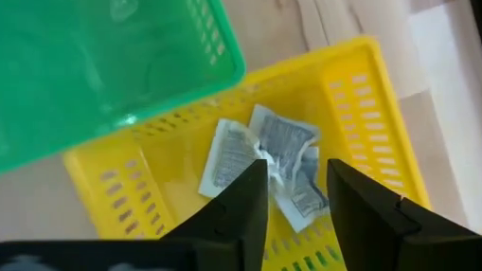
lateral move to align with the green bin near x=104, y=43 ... left by 11.1 cm
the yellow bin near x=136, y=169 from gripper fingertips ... 11.4 cm
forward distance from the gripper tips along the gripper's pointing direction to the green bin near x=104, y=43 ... 9.3 cm
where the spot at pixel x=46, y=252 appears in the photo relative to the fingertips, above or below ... below
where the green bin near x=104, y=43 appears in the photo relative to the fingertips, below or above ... above
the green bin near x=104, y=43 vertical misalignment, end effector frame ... up by 3.7 cm
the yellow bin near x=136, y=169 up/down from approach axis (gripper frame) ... down by 3.1 cm
